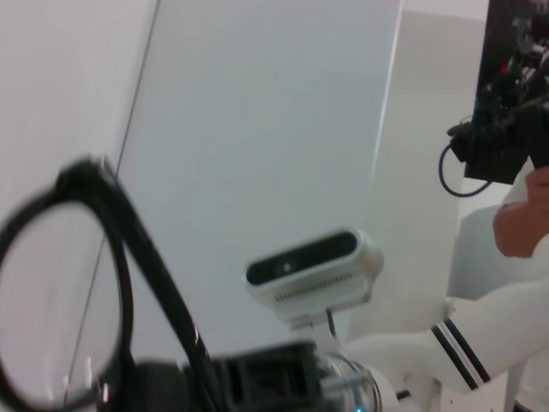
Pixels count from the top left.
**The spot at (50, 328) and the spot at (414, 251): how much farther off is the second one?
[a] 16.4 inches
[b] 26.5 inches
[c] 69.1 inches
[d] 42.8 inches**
d

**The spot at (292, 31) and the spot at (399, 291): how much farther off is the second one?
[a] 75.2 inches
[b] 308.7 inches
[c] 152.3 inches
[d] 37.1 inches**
d

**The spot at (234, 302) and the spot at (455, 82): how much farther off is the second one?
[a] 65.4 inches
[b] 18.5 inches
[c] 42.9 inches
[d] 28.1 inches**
c

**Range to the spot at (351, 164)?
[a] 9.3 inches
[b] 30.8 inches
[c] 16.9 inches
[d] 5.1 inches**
b

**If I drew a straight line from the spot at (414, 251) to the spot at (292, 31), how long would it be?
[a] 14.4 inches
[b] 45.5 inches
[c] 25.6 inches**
b

